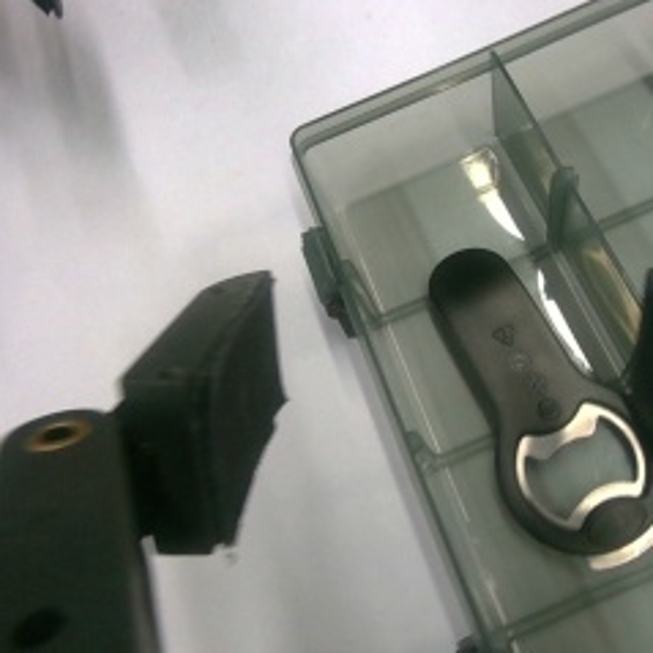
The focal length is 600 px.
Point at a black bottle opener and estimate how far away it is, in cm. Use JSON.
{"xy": [545, 405], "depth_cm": 16.8}
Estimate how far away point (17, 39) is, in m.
0.27
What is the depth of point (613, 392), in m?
0.17
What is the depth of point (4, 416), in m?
0.21
